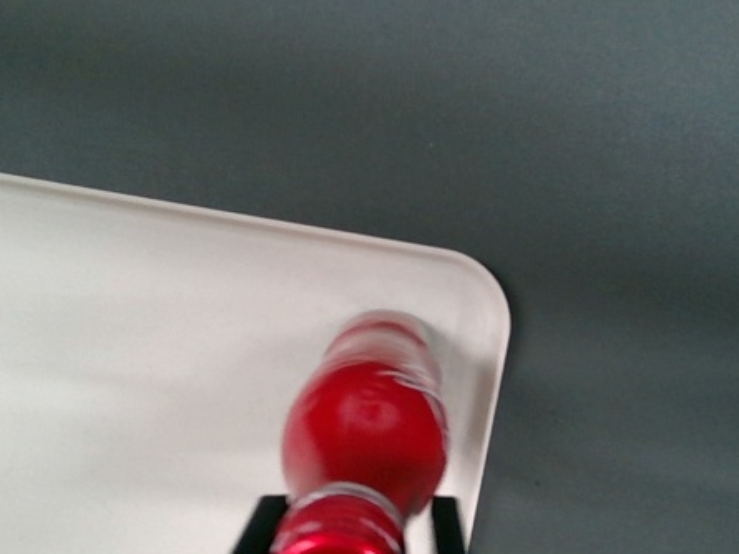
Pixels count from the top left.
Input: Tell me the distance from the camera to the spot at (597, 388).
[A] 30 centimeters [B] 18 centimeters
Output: A
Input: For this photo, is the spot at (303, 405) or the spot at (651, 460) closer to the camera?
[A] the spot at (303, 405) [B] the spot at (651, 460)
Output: A
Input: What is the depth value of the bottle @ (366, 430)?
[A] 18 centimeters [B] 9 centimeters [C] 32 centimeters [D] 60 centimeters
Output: A
